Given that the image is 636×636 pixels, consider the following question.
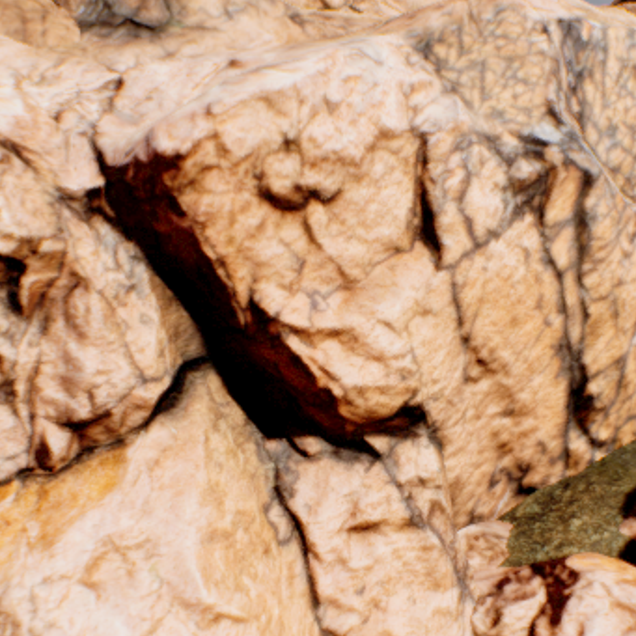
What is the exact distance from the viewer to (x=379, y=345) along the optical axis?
1502 centimetres

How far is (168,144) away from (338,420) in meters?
7.59

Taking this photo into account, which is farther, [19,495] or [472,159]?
[472,159]

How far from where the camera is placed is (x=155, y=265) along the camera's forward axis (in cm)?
1578

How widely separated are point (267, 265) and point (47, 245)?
5.17m

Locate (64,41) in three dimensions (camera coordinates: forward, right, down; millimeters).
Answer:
(22094, -8232, -8799)

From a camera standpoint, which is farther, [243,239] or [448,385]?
[448,385]

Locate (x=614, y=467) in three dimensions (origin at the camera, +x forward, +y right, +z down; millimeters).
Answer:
(20992, 11121, 5600)

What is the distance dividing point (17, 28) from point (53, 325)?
12572 millimetres

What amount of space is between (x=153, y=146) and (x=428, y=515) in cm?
1130

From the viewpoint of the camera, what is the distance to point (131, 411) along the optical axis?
14.7 metres

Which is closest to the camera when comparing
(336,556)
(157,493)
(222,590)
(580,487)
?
(222,590)

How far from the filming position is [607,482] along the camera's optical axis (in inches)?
801

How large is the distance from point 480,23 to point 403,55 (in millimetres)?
2698

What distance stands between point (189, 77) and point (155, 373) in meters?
9.52

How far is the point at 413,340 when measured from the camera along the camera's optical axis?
604 inches

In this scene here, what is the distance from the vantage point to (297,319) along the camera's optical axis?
1477cm

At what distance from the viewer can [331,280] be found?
15.3 m

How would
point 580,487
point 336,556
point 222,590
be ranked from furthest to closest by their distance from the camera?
point 580,487
point 336,556
point 222,590

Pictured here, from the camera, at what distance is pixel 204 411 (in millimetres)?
16256

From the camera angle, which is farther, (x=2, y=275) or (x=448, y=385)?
(x=448, y=385)

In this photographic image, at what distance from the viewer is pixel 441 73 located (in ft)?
57.9

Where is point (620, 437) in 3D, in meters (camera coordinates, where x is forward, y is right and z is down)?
(21.71, 11.63, 4.61)
